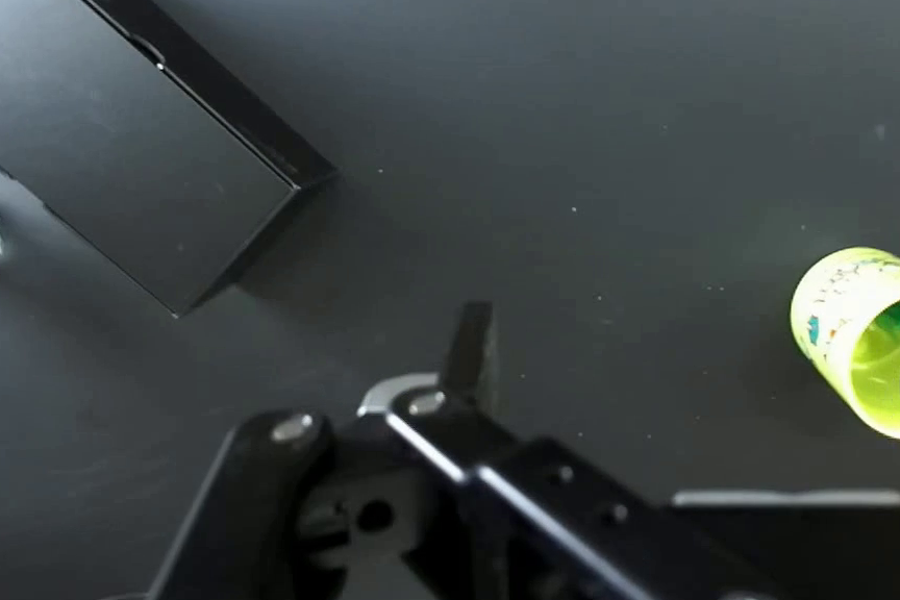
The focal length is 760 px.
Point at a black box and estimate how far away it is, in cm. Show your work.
Location: (47, 59)
Opposite edges: (26, 186), (170, 20)
Apparent size = √((170 - 26)² + (186 - 20)²) = 220 px
Physical size ≈ 11.7 cm
Distance = focal length · physical size / apparent size = 760 · 11.7 / 220 = 40.4 cm
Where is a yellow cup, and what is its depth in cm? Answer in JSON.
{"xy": [863, 280], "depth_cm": 42.4}
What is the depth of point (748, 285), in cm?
48.9
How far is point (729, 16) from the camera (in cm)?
45.2
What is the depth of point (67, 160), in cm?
38.8
